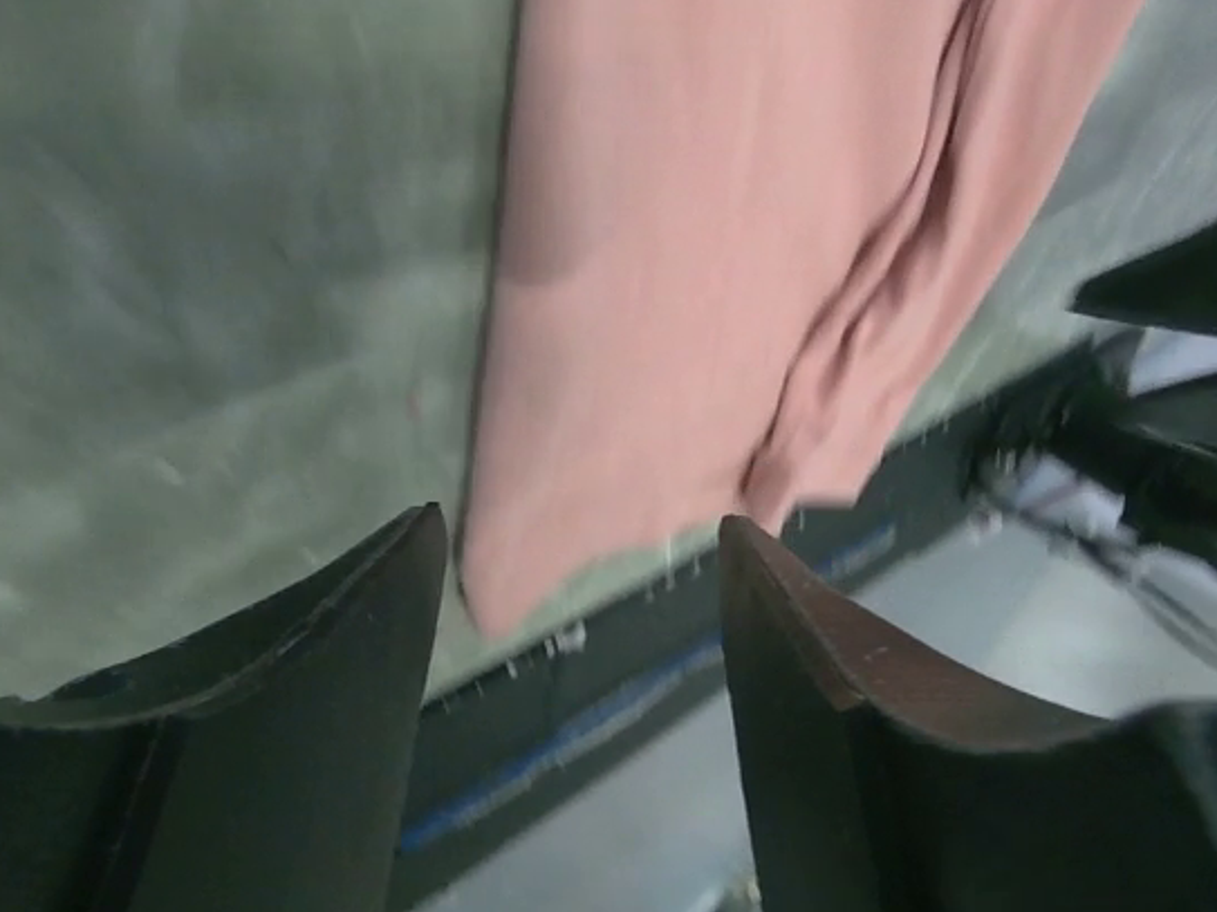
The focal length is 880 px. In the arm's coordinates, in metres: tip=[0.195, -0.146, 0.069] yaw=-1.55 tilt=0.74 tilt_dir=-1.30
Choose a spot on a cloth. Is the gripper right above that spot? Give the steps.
Cloth: at (803, 101)
Spot straight below the gripper: (394, 365)
Error right in the image ≈ 0.113 m
Error up in the image ≈ 0.031 m
Image right, in the arm's axes = (cos(yaw), sin(yaw)) = (cos(-1.55), sin(-1.55)) = (0.021, -1.000)
Image up, in the arm's axes = (-sin(yaw), cos(yaw)) = (1.000, 0.021)
Move = error right × image right + error up × image up = 0.113 × (0.021, -1.000) + 0.031 × (1.000, 0.021) = (0.033, -0.112) m
Goal = tip + move = (0.195, -0.146) + (0.033, -0.112) = (0.228, -0.258) m
Distance to move = √(0.033² + (-0.112)²) = 0.117 m
Lined up (within 0.02 m)? 0.117 ≥ 0.02, so no
